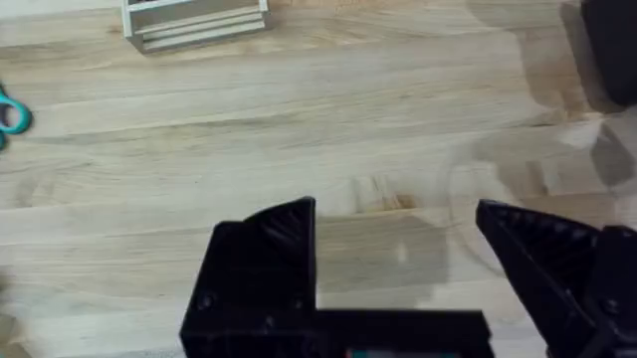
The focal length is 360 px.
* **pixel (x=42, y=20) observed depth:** 0.529 meters
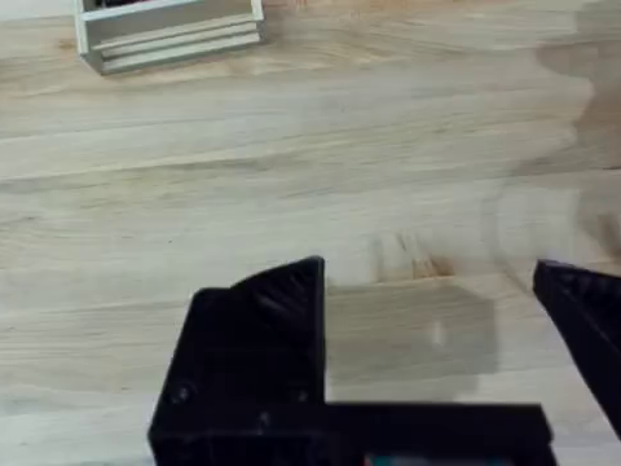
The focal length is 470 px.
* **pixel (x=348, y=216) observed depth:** 0.469 meters
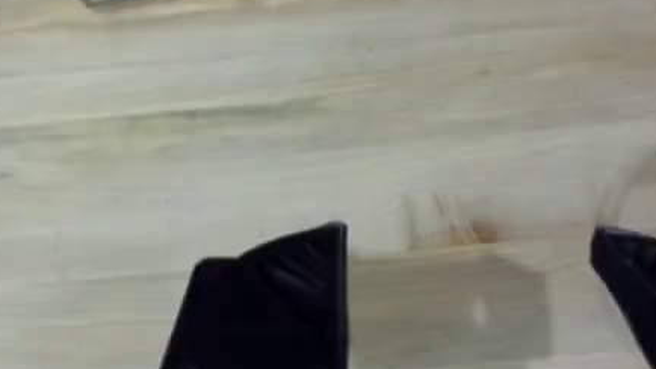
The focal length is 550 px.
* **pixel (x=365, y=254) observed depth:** 0.454 meters
